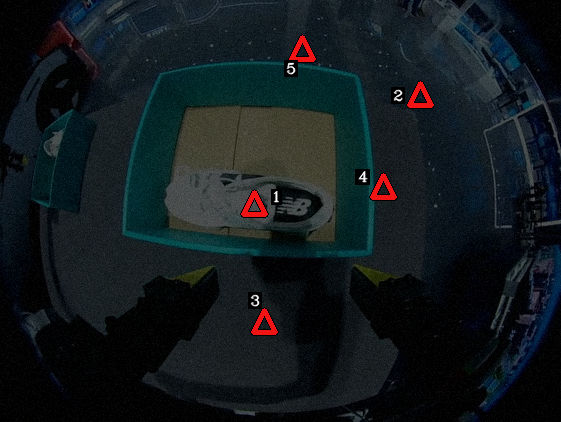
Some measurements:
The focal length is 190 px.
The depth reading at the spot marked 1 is 262 mm.
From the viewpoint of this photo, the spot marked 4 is 390 mm away.
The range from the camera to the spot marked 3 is 338 mm.
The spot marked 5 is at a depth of 413 mm.
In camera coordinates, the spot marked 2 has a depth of 439 mm.
